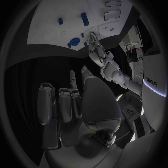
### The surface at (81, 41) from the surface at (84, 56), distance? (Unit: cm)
51.5 cm

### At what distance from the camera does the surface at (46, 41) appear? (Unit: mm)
145 mm

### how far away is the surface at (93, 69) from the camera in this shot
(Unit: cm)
102.4 cm

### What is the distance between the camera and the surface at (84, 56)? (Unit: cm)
76.9 cm

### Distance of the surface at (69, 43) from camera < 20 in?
yes

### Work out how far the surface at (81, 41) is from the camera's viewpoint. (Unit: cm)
27.6 cm

